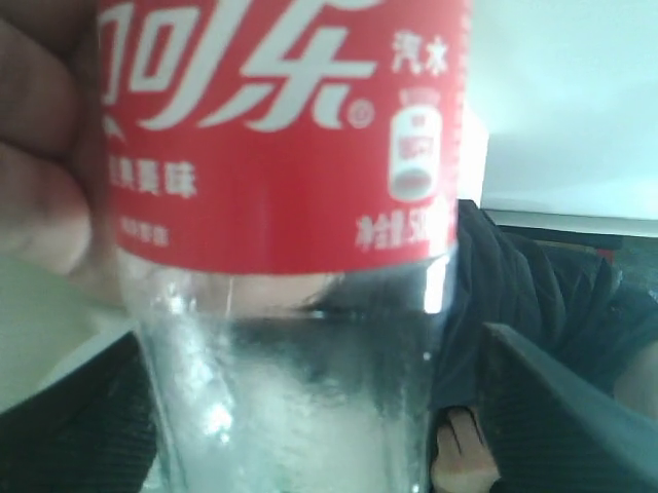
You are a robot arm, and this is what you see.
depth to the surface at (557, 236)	50 in
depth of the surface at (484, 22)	15 in
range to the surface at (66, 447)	3 in
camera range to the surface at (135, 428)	4 in
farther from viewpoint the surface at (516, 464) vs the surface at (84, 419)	The surface at (516, 464)
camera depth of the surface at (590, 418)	3 in
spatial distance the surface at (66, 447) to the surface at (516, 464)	3 in
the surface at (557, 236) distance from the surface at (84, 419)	52 in
